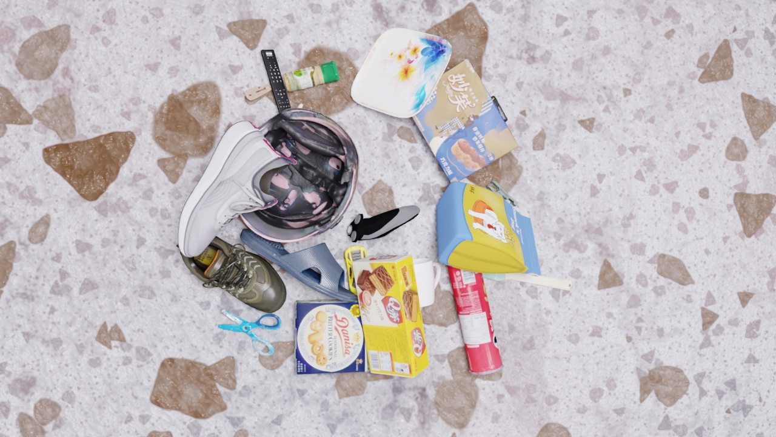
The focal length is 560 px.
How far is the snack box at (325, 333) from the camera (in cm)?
112.8
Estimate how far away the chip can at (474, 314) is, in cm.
115.3
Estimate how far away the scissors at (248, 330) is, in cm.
111.2
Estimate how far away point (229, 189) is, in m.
0.929
